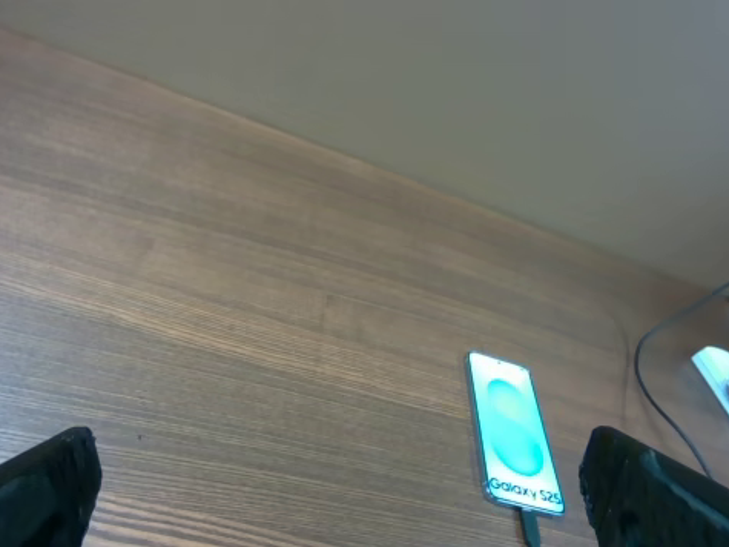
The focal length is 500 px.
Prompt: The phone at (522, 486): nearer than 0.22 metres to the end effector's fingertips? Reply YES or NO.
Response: NO

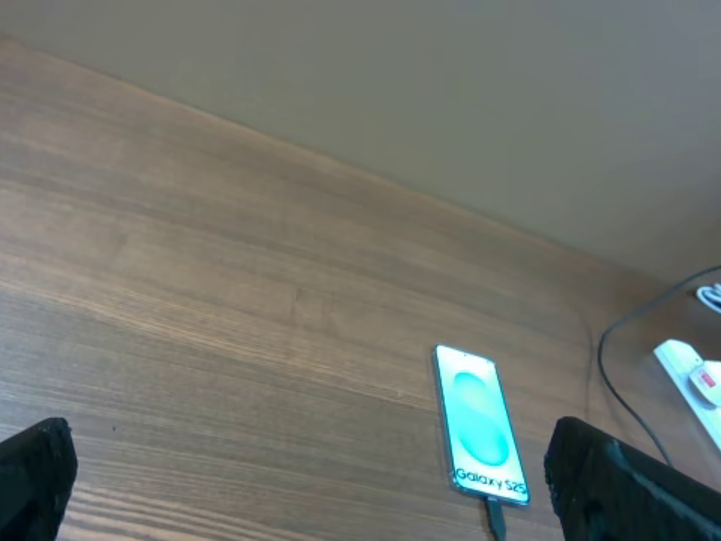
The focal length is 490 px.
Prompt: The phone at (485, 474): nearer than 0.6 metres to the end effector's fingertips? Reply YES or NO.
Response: YES

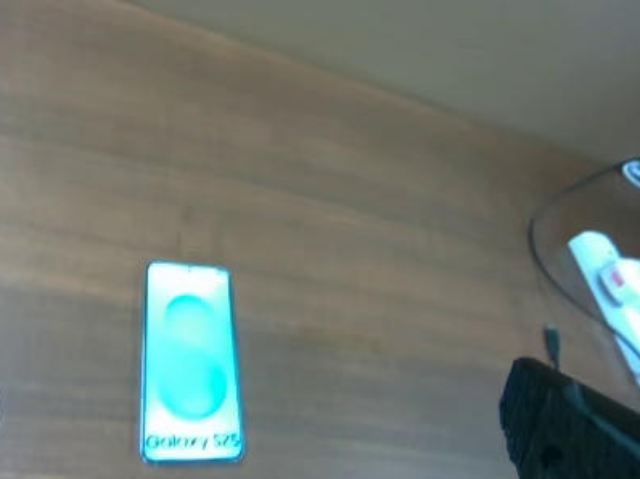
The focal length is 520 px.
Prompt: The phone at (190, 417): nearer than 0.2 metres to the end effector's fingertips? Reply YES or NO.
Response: NO

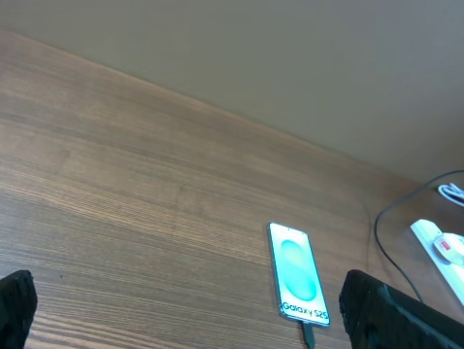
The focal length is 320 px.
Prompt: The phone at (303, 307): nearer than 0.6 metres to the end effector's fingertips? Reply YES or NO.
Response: YES

